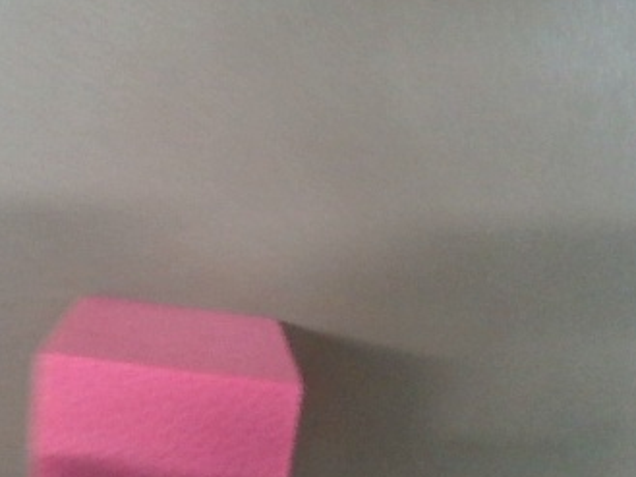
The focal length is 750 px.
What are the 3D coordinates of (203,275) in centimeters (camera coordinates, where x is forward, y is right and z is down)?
(22.3, -3.5, 1.1)

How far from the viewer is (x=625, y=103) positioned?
23.2cm

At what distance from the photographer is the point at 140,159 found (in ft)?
0.704

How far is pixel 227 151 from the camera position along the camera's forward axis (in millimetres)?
218

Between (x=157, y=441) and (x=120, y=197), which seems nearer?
(x=157, y=441)

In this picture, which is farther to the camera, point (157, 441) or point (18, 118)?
point (18, 118)

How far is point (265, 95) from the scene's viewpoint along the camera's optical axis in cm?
21.7

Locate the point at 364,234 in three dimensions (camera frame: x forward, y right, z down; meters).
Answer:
(0.227, 0.013, -0.001)

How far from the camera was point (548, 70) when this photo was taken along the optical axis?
22.7 cm

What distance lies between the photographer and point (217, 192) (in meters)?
0.219

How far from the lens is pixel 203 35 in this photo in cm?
21.2

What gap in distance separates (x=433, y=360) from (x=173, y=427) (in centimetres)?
10.0

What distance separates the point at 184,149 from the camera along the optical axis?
0.709 feet

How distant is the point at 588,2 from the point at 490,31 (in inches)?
1.13

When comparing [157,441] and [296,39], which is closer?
[157,441]

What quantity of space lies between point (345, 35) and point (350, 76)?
0.038ft

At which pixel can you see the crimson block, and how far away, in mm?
[159, 454], 163 mm

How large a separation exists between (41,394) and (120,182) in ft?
0.251
